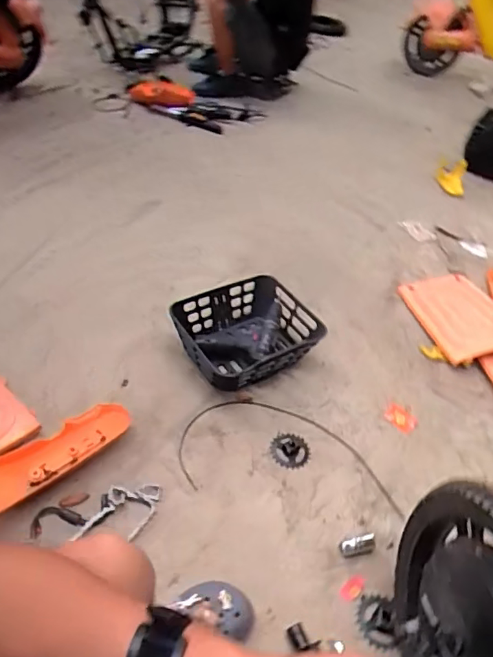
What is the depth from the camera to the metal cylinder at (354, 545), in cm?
94.7
